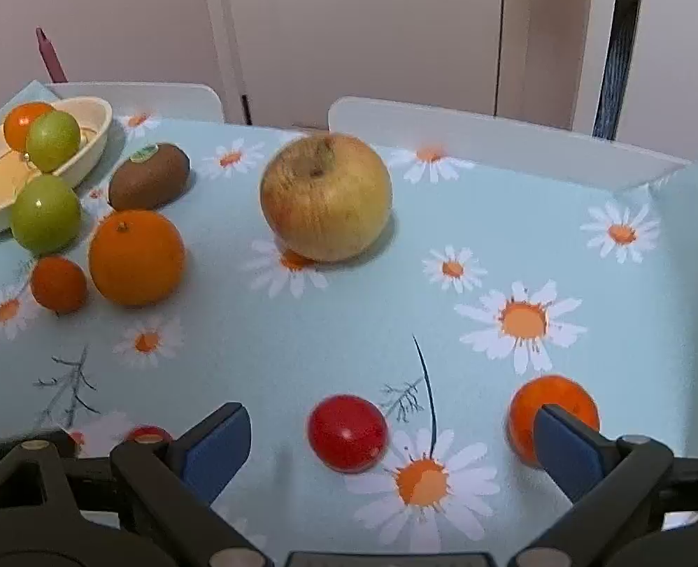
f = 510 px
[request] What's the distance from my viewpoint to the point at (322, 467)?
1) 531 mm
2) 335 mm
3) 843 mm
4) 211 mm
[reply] 4)
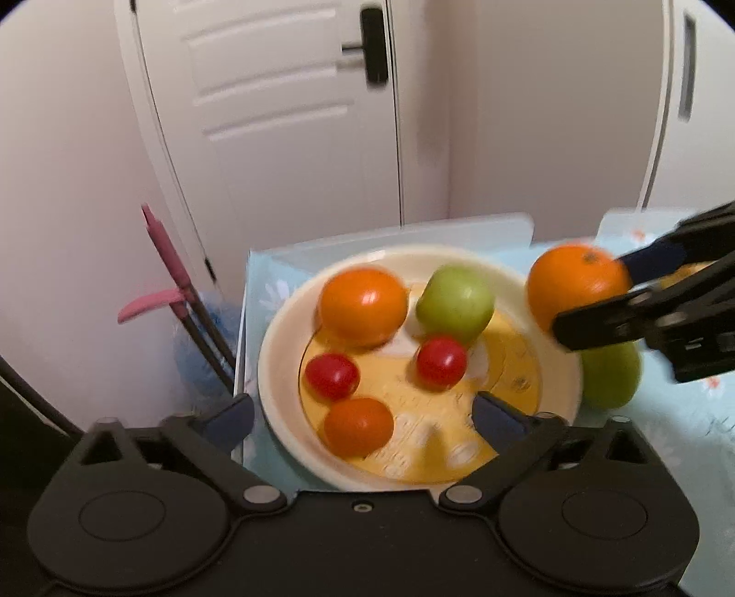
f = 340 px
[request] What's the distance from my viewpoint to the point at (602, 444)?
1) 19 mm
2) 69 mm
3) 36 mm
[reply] 2)
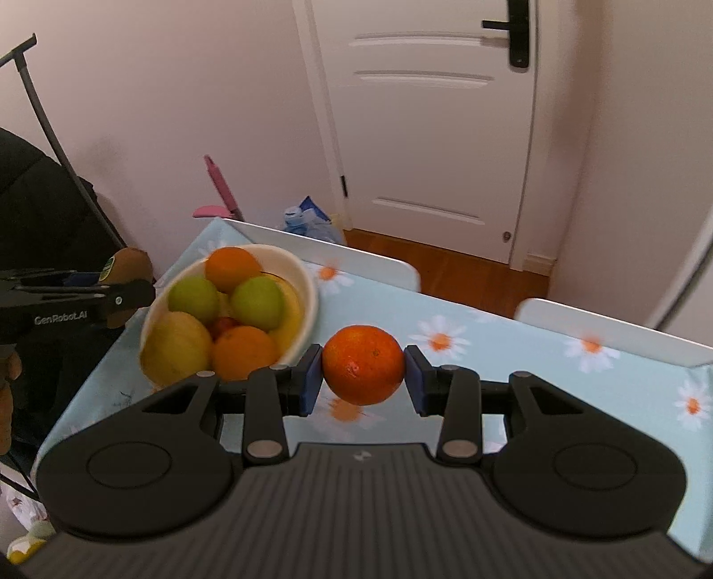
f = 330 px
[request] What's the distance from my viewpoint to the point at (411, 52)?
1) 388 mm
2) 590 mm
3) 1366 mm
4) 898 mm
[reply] 4)
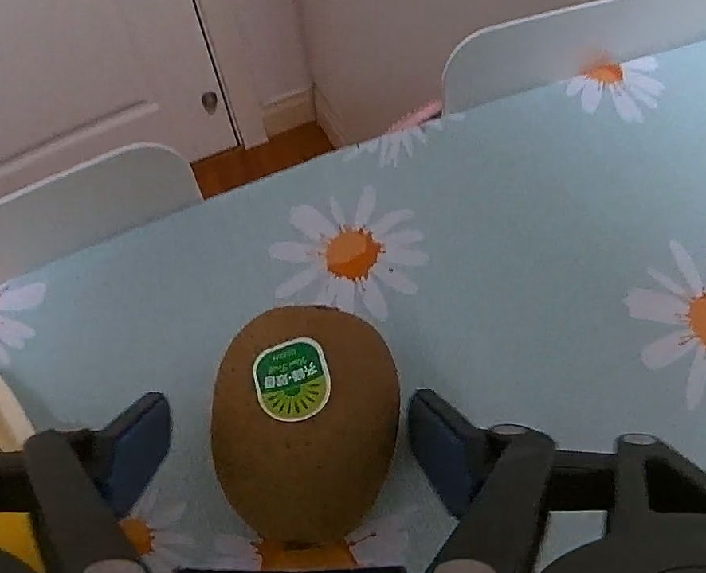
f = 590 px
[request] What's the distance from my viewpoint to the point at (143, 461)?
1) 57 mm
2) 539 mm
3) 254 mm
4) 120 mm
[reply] 4)
